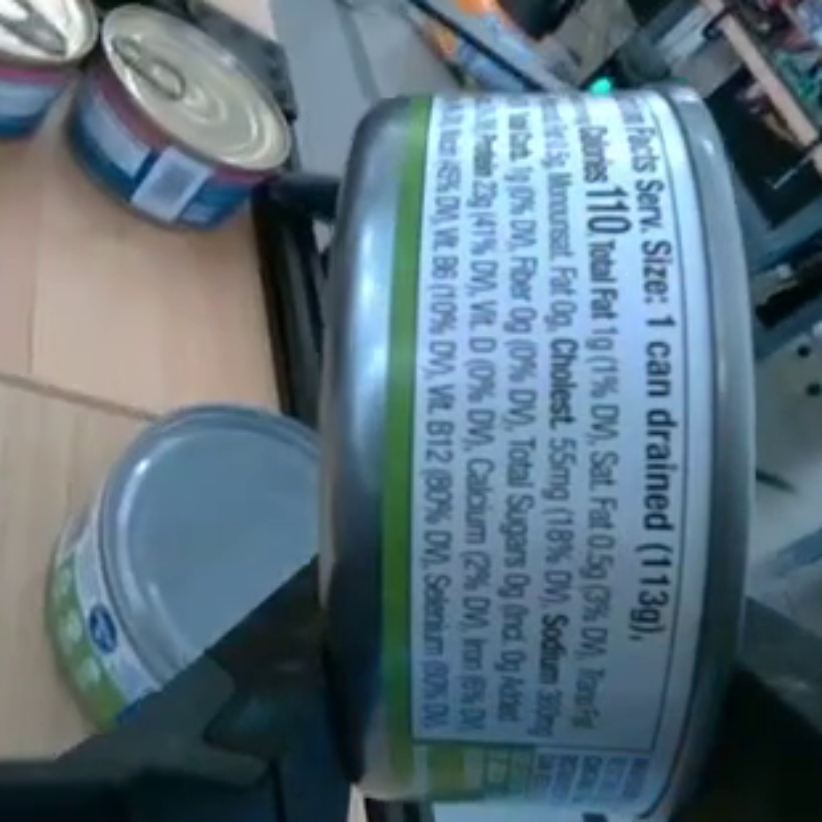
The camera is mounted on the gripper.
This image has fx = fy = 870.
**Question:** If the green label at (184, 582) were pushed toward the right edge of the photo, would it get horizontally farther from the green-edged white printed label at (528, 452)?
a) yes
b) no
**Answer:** b

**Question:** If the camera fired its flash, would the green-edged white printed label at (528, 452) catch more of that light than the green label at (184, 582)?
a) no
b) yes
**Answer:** b

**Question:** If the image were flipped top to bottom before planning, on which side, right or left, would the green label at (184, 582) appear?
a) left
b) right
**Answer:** a

